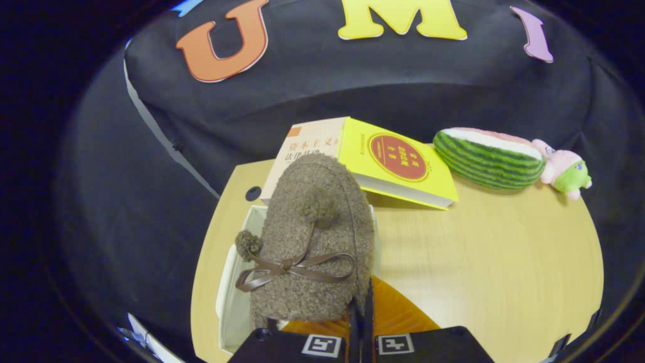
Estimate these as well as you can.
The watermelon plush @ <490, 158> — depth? Looks like 30.4 cm.
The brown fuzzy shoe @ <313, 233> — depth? Looks like 10.7 cm.
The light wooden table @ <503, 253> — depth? Looks like 25.5 cm.
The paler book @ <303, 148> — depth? Looks like 45.0 cm.
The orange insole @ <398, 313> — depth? Looks like 8.0 cm.
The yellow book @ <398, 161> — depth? Looks like 36.7 cm.
